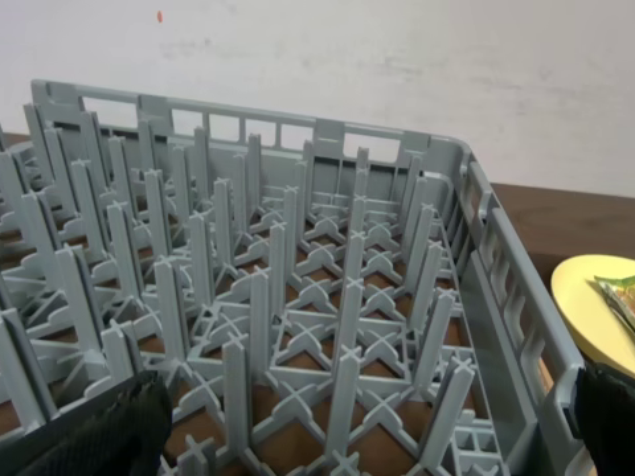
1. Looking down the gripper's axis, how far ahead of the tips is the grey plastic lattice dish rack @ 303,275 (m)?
Ignoring sideways offset, the grey plastic lattice dish rack @ 303,275 is ahead of the fingertips along the gripper's axis by 0.257 meters.
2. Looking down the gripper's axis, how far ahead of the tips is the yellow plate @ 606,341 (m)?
Ignoring sideways offset, the yellow plate @ 606,341 is ahead of the fingertips along the gripper's axis by 0.213 meters.
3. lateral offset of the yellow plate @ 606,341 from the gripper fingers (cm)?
The lateral move that lines the hand up with the yellow plate @ 606,341 is 20.1 centimeters to the right.
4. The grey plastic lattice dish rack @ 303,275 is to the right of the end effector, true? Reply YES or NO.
NO
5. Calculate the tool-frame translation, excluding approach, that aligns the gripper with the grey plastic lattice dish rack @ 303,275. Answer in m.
In gripper coordinates, pointing the fingers straight at the grey plastic lattice dish rack @ 303,275 calls for a shift of 0.056 meters to the left and 0.125 meters down.
